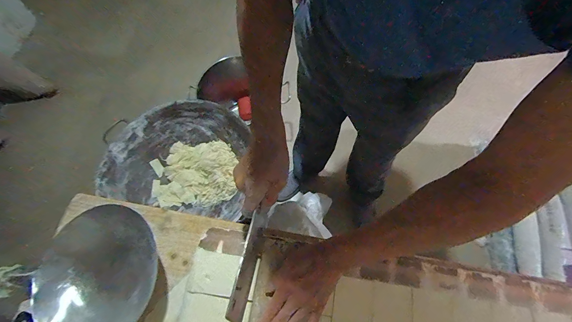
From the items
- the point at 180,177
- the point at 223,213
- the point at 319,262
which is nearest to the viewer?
the point at 319,262

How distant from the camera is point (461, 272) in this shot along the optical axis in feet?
1.752

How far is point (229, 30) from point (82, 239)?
0.874 meters

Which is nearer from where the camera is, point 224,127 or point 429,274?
point 429,274

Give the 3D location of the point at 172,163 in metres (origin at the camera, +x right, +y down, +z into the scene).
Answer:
(-0.414, 0.007, 1.001)

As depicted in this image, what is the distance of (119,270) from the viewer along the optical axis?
51.6 centimetres

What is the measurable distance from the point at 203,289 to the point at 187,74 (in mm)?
827

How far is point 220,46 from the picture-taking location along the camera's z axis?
3.574 feet

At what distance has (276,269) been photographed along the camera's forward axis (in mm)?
475

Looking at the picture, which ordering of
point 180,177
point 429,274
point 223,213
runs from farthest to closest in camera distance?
point 180,177 > point 223,213 > point 429,274

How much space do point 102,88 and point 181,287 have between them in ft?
2.231

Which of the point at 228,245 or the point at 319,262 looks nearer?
the point at 319,262

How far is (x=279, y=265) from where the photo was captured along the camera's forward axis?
478 mm

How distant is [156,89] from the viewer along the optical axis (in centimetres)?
100.3

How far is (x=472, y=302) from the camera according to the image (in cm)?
50.4

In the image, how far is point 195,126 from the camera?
1005 millimetres

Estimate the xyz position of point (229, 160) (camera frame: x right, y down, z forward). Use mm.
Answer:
(-196, -1, 953)

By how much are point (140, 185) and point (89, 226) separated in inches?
17.55

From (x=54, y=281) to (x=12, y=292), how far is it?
0.067 m

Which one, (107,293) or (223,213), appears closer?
(107,293)

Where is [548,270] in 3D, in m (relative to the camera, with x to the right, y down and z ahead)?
(0.936, 0.390, 0.979)

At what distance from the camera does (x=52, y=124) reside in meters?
0.810

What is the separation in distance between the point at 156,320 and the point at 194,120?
67.0 centimetres
